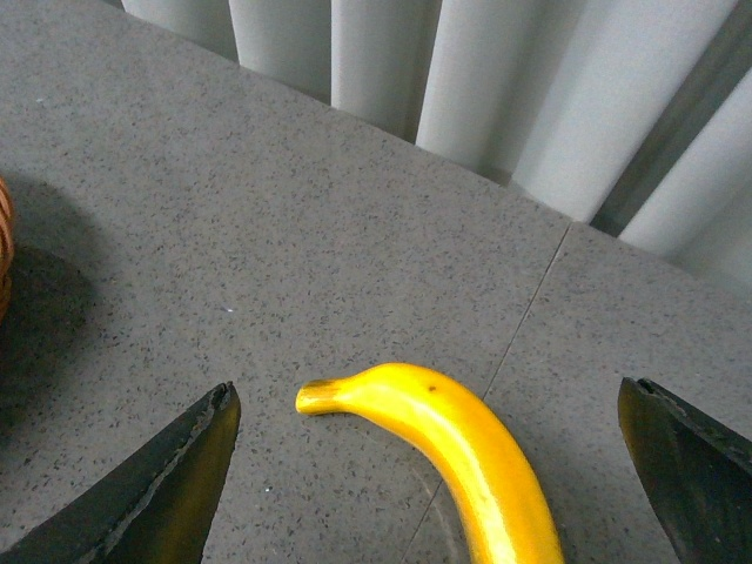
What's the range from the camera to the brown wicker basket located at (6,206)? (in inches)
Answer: 9.2 in
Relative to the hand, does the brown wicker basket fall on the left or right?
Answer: Left
